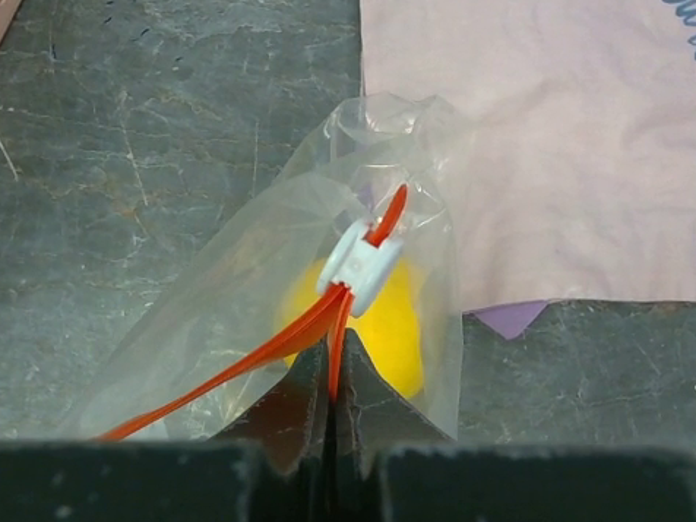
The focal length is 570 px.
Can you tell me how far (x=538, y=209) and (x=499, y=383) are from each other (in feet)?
0.377

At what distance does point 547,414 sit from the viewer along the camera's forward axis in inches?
14.19

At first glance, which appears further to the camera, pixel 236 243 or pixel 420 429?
pixel 236 243

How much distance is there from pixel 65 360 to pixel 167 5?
25.1cm

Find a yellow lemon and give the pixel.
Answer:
(388, 332)

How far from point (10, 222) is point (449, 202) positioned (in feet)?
0.944

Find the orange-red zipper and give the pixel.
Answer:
(239, 370)

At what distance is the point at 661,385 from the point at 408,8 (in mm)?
298

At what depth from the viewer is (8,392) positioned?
0.352 m

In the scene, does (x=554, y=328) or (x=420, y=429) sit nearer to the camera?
(x=420, y=429)

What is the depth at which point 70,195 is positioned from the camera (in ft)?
1.227

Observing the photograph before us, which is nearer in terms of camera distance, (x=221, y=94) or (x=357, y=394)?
(x=357, y=394)

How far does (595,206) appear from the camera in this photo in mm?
371

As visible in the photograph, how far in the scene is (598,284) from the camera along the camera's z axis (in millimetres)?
363

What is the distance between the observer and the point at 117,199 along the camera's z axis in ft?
1.228

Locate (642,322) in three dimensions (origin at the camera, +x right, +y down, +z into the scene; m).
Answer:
(0.193, 0.040, 0.373)

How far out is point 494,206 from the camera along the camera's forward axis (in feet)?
1.223

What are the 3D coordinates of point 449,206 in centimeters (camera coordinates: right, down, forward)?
(6.6, -3.5, 37.3)

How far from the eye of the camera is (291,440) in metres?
0.078
